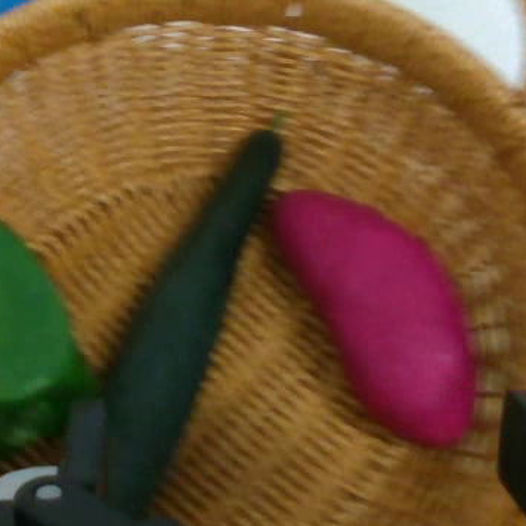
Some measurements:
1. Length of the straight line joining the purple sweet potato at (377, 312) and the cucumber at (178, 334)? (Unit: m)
Roughly 0.068 metres.
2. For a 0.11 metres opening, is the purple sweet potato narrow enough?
Yes.
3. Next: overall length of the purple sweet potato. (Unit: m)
Roughly 0.101 metres.
